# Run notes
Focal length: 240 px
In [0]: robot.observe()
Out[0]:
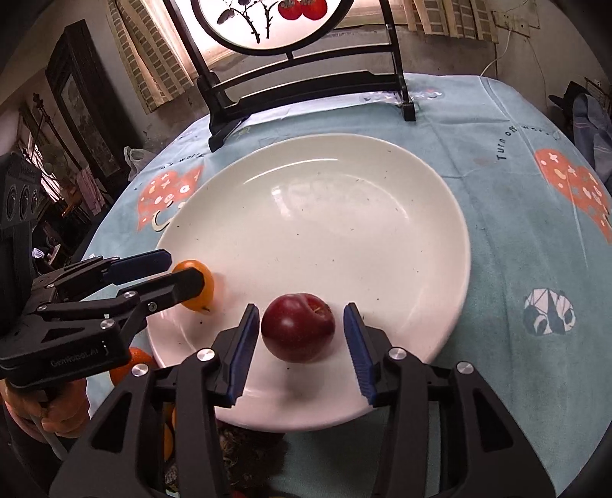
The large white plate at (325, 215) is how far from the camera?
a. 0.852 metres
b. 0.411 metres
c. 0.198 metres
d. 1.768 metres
c
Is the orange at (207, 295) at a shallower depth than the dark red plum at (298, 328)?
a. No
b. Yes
a
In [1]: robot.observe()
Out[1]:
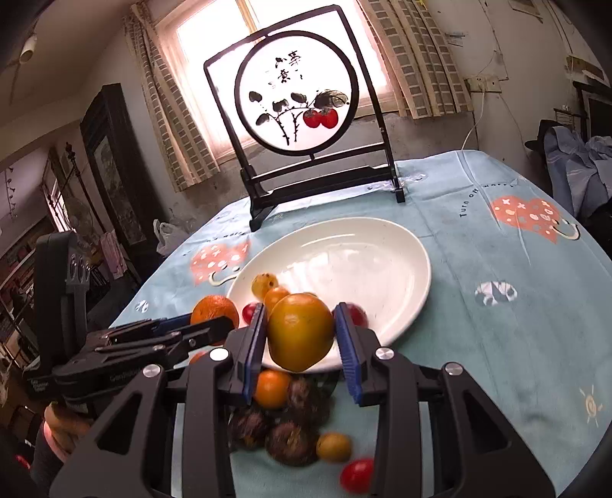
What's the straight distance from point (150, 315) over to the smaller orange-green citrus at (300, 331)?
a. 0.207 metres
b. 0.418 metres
b
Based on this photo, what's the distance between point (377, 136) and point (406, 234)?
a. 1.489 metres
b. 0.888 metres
b
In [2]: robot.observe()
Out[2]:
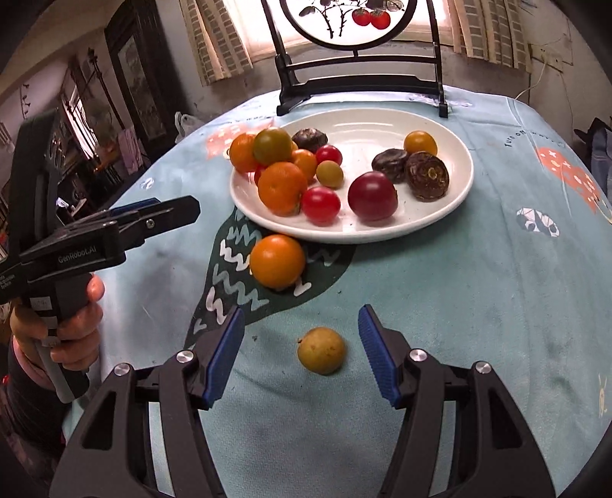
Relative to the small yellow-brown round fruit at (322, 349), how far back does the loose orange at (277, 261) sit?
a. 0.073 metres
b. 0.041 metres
b
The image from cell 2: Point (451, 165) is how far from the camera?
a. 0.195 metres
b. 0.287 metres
a
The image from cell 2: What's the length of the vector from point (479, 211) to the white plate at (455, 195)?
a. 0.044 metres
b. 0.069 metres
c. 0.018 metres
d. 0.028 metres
a
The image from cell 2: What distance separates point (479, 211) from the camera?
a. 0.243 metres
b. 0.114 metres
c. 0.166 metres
c
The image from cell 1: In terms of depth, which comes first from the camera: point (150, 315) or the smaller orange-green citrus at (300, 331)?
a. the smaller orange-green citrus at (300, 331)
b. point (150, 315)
a
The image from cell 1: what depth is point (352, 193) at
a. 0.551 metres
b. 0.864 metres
a
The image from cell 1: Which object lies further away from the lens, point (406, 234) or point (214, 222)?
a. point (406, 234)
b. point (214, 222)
b
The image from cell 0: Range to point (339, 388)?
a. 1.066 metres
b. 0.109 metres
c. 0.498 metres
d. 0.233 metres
b
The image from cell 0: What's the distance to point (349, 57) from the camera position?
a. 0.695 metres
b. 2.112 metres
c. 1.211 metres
a
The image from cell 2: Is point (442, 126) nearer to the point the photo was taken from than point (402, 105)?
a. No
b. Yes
b
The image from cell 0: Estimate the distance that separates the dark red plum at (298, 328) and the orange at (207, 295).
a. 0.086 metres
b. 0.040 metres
a
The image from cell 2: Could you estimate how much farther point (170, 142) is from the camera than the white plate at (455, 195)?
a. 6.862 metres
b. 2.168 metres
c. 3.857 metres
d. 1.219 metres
d
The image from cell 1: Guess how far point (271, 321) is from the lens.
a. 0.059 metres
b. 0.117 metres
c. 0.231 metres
b
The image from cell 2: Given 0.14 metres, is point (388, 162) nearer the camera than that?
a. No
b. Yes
a
